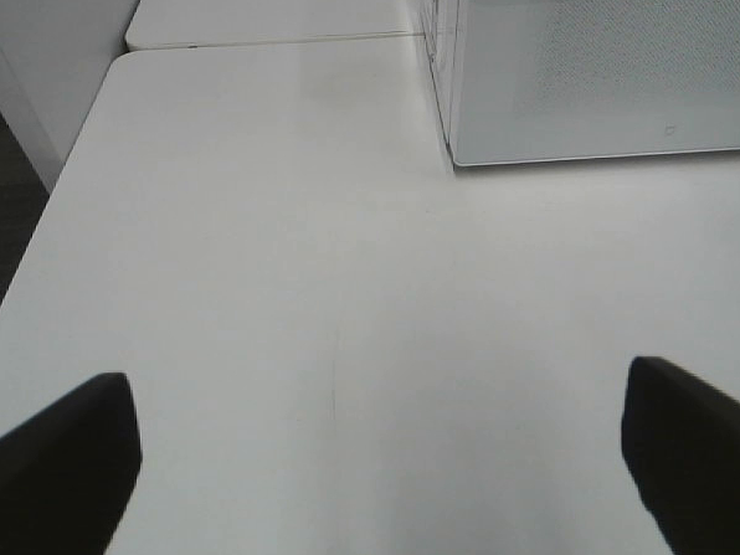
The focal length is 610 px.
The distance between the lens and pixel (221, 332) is 444 millimetres.
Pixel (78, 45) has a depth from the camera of 605 millimetres.
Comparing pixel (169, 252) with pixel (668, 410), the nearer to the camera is pixel (668, 410).
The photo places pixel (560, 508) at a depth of 356 millimetres.
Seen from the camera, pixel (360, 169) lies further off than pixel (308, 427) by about 154 millimetres.
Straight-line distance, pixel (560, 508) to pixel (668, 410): 279 millimetres.
